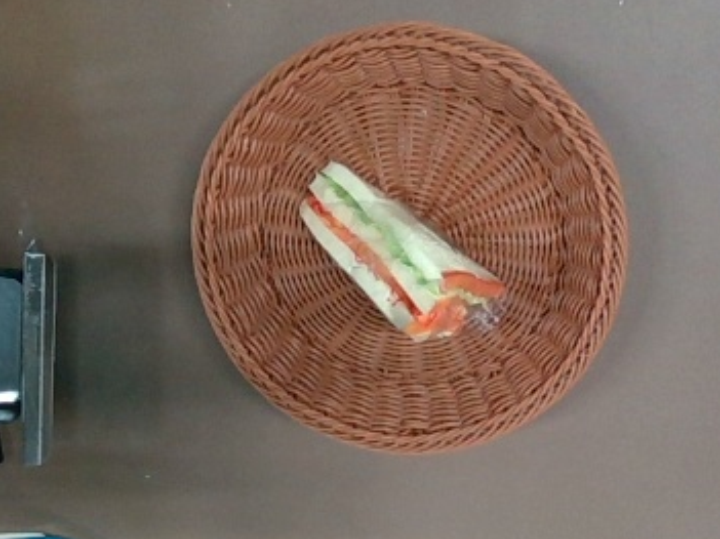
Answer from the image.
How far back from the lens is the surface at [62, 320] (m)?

0.648

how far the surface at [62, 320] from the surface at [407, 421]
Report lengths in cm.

28.6

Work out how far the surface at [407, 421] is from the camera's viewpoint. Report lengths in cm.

58.0

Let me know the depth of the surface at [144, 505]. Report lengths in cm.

67.8

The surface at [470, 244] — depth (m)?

0.565

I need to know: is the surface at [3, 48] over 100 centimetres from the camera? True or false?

false

